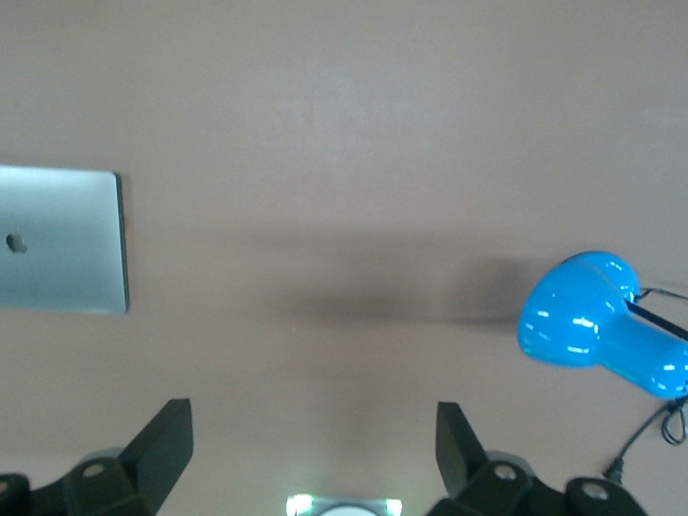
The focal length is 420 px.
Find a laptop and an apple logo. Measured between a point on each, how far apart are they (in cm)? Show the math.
Laptop: at (62, 257), depth ≈ 60.5 cm
Apple logo: at (15, 241), depth ≈ 60.0 cm
Difference across the image ≈ 7.0 cm
Depth difference = 60.5 − 60.0 = 0.5 cm
Straight-line distance = √(difference across the image² + depth difference²) = √(7.0² + 0.5²) = 7.0 cm
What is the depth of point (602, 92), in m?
0.56
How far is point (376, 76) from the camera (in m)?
0.55
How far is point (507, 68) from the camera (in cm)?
54.9
